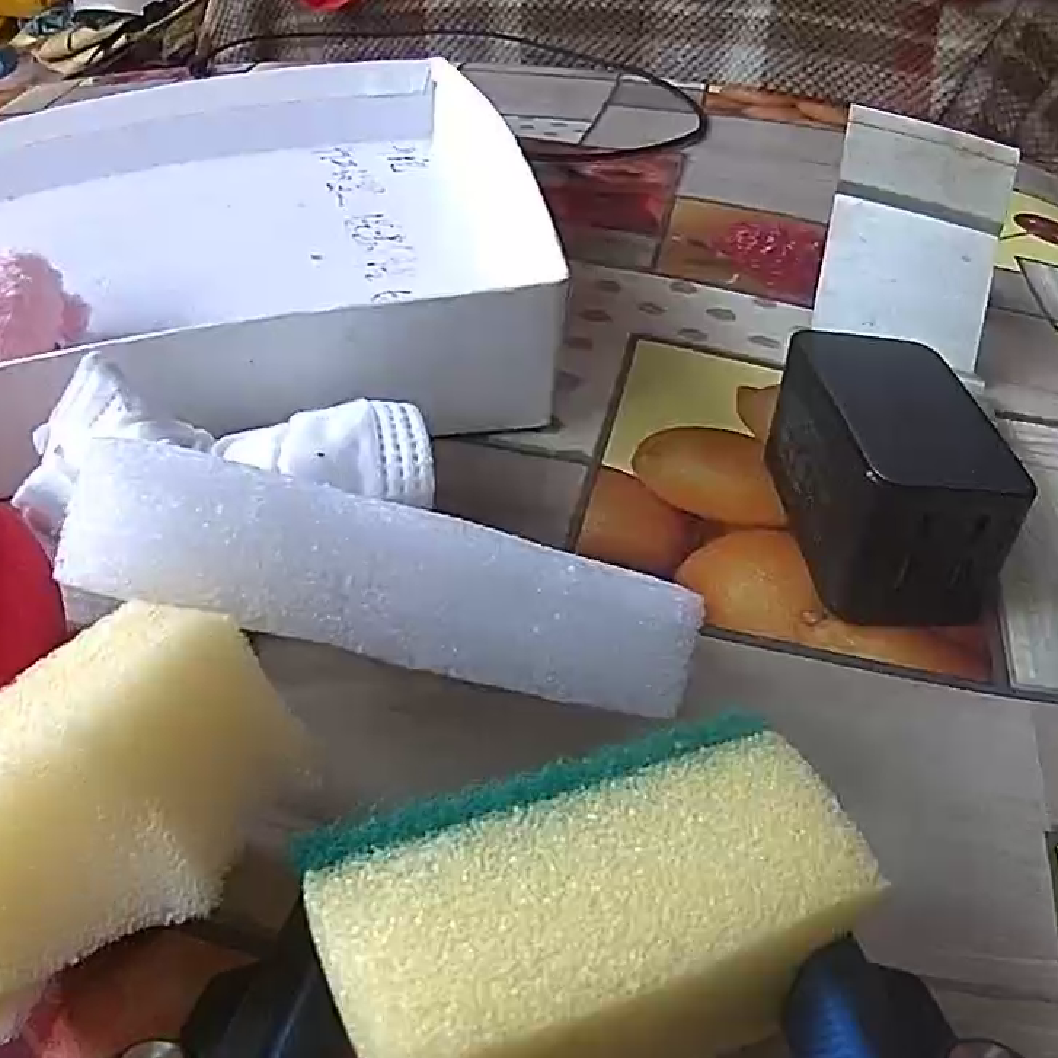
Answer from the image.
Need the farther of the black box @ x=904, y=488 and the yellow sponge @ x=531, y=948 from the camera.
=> The black box.
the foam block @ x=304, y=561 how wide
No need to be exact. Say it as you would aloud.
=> Twenty millimetres.
